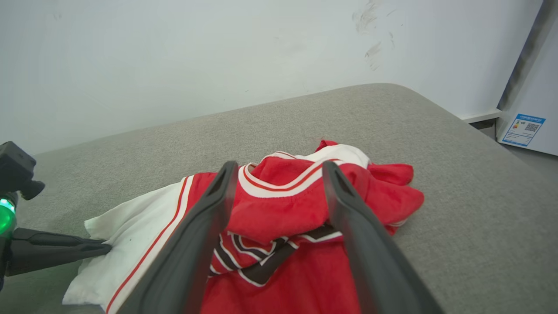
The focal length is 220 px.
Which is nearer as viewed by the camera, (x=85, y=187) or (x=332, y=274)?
(x=332, y=274)

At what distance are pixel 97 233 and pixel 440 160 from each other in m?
0.418

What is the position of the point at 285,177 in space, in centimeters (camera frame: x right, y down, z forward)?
(0.7, 2.2, 20.0)

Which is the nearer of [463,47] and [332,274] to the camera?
[332,274]

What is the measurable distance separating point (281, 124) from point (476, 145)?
10.86 inches

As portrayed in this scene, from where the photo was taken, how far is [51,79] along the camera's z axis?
529mm

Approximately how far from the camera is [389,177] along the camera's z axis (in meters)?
0.212

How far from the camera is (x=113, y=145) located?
16.38 inches

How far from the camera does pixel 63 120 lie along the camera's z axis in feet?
1.951

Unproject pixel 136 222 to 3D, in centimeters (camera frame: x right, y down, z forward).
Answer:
(-16.3, 7.9, 24.1)

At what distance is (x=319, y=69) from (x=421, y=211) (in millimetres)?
492

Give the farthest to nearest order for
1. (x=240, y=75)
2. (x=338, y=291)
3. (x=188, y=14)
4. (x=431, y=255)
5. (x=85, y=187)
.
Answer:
1. (x=240, y=75)
2. (x=188, y=14)
3. (x=85, y=187)
4. (x=431, y=255)
5. (x=338, y=291)

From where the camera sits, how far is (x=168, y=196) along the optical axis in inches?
10.07

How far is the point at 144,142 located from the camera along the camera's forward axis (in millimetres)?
393

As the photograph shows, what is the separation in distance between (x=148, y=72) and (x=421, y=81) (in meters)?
0.797

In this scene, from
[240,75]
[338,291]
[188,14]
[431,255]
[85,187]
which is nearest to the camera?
[338,291]

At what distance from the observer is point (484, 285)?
151 mm

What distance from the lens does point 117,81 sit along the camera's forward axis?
554 millimetres

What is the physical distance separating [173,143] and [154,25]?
0.330 metres

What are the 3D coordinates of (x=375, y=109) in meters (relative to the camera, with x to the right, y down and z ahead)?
(0.170, -0.078, 0.369)

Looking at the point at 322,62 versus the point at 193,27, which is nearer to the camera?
the point at 193,27

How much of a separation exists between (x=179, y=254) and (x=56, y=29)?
72.0 cm

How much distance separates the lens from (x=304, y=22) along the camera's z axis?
0.528m
